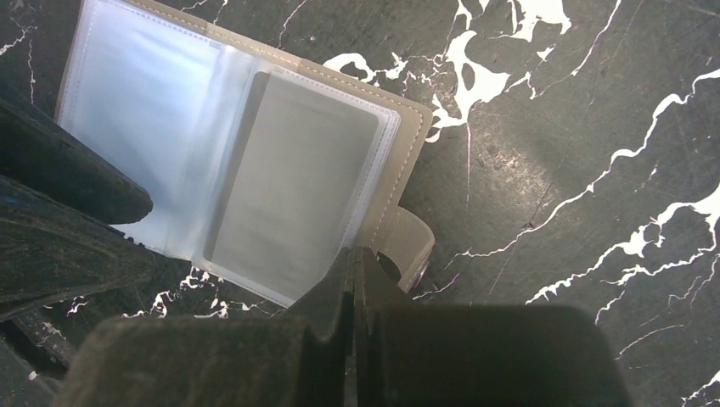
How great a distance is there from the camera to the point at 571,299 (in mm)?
152

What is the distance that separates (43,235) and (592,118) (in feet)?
0.595

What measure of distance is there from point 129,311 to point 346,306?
159 millimetres

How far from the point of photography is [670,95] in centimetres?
13.4

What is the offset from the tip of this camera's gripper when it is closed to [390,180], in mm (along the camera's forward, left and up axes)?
(0, -14, 30)

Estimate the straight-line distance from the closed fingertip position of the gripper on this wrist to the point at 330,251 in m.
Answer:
0.012

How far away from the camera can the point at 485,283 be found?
0.514ft

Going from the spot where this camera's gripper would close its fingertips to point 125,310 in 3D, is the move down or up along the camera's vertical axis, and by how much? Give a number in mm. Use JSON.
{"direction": "down", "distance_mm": 35}

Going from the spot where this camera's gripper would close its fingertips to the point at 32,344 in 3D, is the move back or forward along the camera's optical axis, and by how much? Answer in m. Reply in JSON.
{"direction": "forward", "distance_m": 0.059}

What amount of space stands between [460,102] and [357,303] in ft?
0.313

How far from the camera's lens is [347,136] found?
146 mm

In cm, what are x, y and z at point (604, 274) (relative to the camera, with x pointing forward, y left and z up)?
(14.8, -9.9, -2.7)

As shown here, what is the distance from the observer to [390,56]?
0.481 feet

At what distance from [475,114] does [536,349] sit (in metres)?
0.128

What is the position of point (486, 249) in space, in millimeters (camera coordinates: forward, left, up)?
(154, -53, -18)

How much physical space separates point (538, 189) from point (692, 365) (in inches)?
3.81

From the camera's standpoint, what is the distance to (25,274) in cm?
10.0

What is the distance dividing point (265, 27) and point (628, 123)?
0.148 m

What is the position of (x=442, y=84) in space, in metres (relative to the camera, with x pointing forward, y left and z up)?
(0.145, -0.033, 0.049)

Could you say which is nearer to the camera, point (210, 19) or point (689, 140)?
point (689, 140)

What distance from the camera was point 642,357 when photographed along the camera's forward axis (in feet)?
0.497

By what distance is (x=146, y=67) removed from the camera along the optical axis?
149 millimetres

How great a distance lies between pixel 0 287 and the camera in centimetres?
9.9
